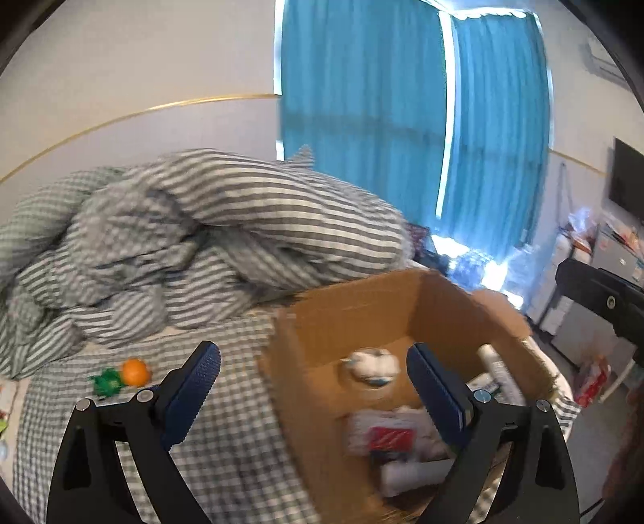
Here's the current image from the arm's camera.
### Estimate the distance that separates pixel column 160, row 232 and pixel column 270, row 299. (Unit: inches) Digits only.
10.4

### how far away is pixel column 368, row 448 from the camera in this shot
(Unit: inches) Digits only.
8.5

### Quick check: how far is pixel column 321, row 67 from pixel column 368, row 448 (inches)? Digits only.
65.5

